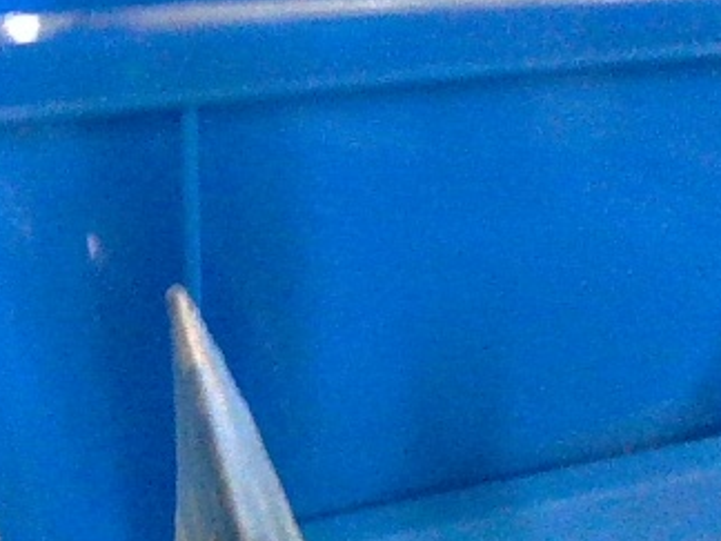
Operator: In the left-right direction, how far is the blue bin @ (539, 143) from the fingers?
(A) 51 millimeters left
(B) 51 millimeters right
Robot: B
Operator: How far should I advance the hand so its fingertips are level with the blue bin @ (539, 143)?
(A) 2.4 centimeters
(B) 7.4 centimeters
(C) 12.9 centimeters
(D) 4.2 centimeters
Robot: C
